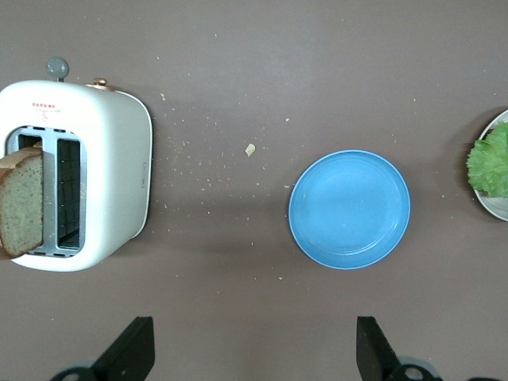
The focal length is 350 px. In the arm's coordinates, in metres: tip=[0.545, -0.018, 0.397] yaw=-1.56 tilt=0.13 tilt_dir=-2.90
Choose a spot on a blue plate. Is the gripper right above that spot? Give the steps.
Blue plate: at (349, 203)
Going straight down, the gripper lands at: (263, 178)
Gap right in the picture ≈ 0.141 m
Gap up in the picture ≈ -0.047 m
Picture right, in the arm's axes = (cos(yaw), sin(yaw)) = (cos(-1.56), sin(-1.56)) = (0.011, -1.000)
Picture up, in the arm's axes = (-sin(yaw), cos(yaw)) = (1.000, 0.011)
Move = gap right × picture right + gap up × picture up = 0.141 × (0.011, -1.000) + (-0.047) × (1.000, 0.011) = (-0.045, -0.142) m
Target = tip + move = (0.545, -0.018) + (-0.045, -0.142) = (0.500, -0.160) m
Distance to move = √((-0.045)² + (-0.142)²) = 0.149 m
Lined up (within 0.02 m)? 0.149 ≥ 0.02, so no
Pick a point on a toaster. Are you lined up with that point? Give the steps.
Toaster: at (92, 128)
Going straight down, the gripper lands at: (263, 178)
Gap right in the picture ≈ -0.186 m
Gap up in the picture ≈ 0.090 m
Picture right, in the arm's axes = (cos(yaw), sin(yaw)) = (cos(-1.56), sin(-1.56)) = (0.011, -1.000)
Picture up, in the arm's axes = (-sin(yaw), cos(yaw)) = (1.000, 0.011)
Move = gap right × picture right + gap up × picture up = -0.186 × (0.011, -1.000) + 0.090 × (1.000, 0.011) = (0.088, 0.187) m
Target = tip + move = (0.545, -0.018) + (0.088, 0.187) = (0.633, 0.169) m
Distance to move = √(0.088² + 0.187²) = 0.207 m
Lined up (within 0.02 m)? 0.207 ≥ 0.02, so no
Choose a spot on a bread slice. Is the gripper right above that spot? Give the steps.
Bread slice: at (18, 172)
Going straight down, the gripper lands at: (263, 178)
Gap right in the picture ≈ -0.245 m
Gap up in the picture ≈ 0.049 m
Picture right, in the arm's axes = (cos(yaw), sin(yaw)) = (cos(-1.56), sin(-1.56)) = (0.011, -1.000)
Picture up, in the arm's axes = (-sin(yaw), cos(yaw)) = (1.000, 0.011)
Move = gap right × picture right + gap up × picture up = -0.245 × (0.011, -1.000) + 0.049 × (1.000, 0.011) = (0.046, 0.246) m
Target = tip + move = (0.545, -0.018) + (0.046, 0.246) = (0.591, 0.228) m
Distance to move = √(0.046² + 0.246²) = 0.250 m
Lined up (within 0.02 m)? 0.250 ≥ 0.02, so no
